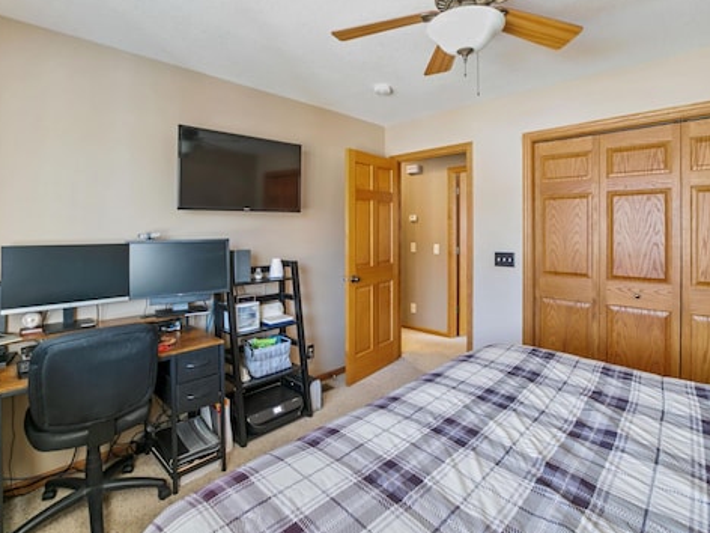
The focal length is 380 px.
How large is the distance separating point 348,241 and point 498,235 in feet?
4.13

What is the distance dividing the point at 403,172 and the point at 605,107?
275 centimetres

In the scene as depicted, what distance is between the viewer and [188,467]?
7.12ft

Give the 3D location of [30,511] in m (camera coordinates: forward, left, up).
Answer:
(1.93, 1.61, -1.22)

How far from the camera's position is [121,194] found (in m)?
2.33

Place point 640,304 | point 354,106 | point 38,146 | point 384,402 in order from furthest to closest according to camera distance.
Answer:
point 354,106 > point 640,304 > point 38,146 > point 384,402

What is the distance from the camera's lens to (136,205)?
239cm

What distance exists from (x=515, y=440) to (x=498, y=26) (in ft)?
5.01

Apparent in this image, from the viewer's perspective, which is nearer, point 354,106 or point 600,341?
point 600,341

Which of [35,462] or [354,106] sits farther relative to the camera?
[354,106]

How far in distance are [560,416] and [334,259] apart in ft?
8.09

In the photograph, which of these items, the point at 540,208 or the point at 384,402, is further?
the point at 540,208

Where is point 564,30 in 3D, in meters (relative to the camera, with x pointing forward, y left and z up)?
(1.55, -0.88, 0.99)

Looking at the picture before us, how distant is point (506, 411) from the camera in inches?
54.2

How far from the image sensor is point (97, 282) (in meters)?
2.13

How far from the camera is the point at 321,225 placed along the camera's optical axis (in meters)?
3.44

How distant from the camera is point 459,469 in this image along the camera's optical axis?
1.07m

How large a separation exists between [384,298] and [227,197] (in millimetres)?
1776

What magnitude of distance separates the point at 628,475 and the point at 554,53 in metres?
2.36

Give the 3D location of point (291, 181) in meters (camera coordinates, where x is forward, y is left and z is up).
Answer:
(3.03, 0.51, 0.68)

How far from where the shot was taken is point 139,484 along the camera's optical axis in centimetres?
194

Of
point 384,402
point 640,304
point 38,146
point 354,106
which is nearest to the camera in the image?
point 384,402

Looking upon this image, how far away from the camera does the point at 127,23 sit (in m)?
2.02
